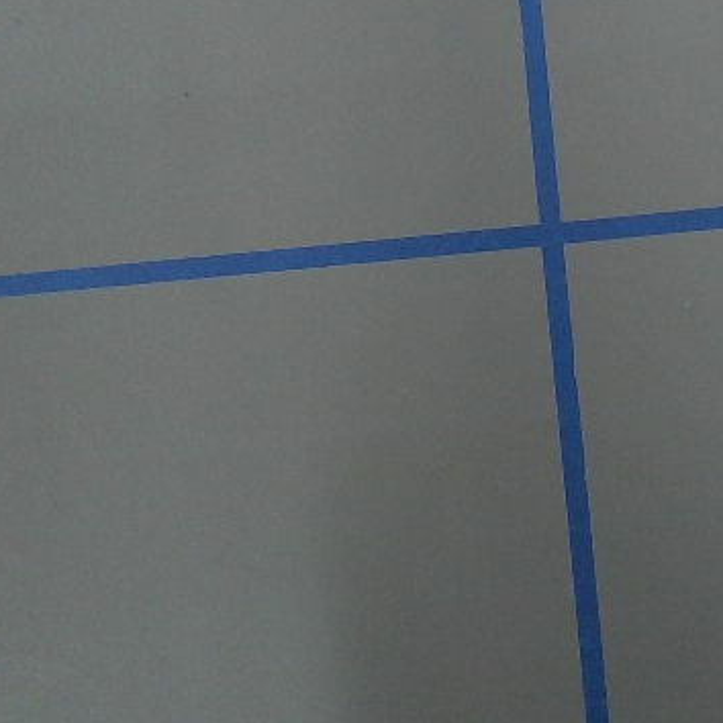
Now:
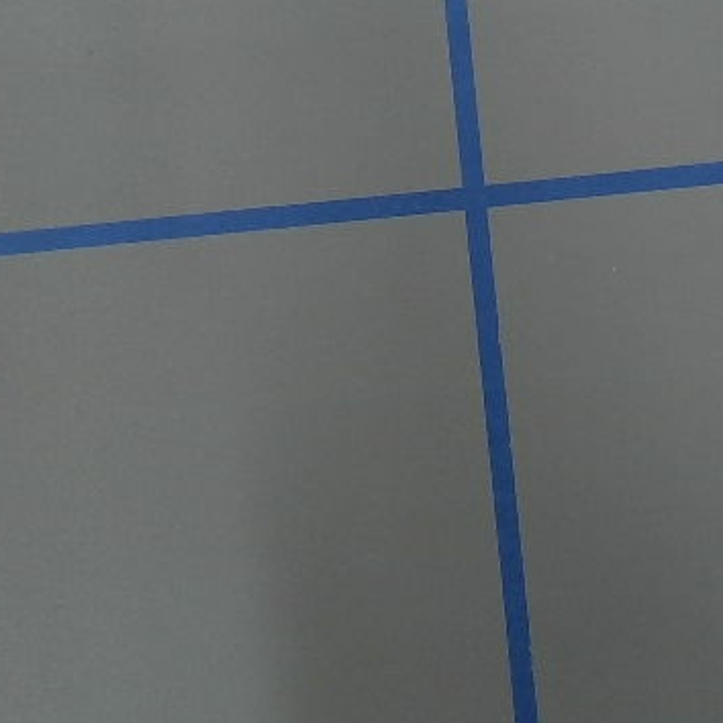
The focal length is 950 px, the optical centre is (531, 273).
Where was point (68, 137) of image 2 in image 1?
[162, 175]
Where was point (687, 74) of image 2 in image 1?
out of view
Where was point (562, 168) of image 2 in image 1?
[638, 205]
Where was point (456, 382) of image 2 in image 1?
[532, 415]
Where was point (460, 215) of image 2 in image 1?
[537, 251]
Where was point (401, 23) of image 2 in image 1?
[481, 65]
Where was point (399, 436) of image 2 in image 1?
[476, 467]
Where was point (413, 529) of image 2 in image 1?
[489, 561]
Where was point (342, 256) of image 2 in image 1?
[422, 290]
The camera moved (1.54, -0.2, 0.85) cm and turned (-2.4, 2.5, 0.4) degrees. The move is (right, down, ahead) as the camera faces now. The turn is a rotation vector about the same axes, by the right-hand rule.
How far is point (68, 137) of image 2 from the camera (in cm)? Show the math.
In image 1: (162, 175)
Lens distortion: small
With the camera's turn undone = (162, 175) rotated by (2.4, -2.5, -0.4) degrees = (111, 135)
Disparity in x = 111 - 68 = 43 px
Pixels from centre = 111 - 531 = -420 px
Depth = (focal length × move right - pixels from centre × move ahead) / disparity = (950 × 1.54 - (-420) × 0.85) / 43 = (1463 - (-357)) / 43 = 1820 / 43 = 42.3 cm
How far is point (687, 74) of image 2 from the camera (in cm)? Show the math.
In image 1: out of view, so can't triangulate
Estimated depth ≈ 42.5 cm
